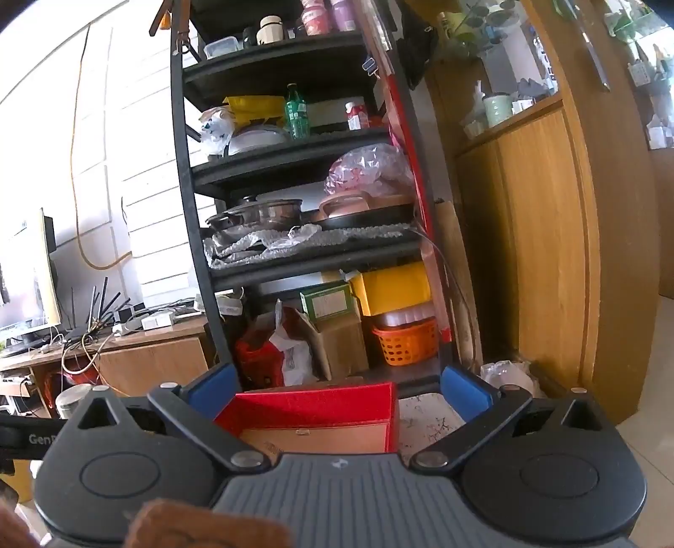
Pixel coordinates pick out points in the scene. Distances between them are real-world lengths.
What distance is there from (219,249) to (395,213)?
16.45 inches

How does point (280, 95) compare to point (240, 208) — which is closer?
point (240, 208)

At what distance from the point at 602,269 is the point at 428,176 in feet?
1.43

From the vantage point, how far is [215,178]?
2.181 feet

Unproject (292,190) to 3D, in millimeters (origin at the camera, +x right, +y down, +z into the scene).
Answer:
(-160, -348, 1030)

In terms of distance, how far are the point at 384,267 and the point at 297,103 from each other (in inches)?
20.40

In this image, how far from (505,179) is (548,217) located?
0.19m

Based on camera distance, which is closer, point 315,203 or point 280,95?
point 280,95

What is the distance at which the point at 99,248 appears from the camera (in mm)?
1030

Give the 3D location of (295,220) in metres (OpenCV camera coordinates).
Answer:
(-0.111, -0.183, 0.782)

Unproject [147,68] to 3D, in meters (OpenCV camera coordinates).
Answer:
(-0.775, -0.905, 0.846)

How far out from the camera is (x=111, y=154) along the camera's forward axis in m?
0.97

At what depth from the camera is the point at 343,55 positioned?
66.9 centimetres

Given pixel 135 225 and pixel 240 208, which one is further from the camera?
pixel 135 225

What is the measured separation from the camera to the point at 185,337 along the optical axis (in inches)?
29.22

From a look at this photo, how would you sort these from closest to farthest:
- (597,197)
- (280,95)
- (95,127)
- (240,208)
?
(597,197), (240,208), (280,95), (95,127)

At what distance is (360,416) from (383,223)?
0.43 metres

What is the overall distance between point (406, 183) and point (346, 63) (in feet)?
1.37

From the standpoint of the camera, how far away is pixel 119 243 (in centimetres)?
105.0

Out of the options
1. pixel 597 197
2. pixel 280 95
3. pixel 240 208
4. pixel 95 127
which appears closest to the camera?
pixel 597 197

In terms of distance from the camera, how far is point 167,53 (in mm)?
841

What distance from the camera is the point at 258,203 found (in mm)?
728

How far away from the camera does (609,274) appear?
425 millimetres
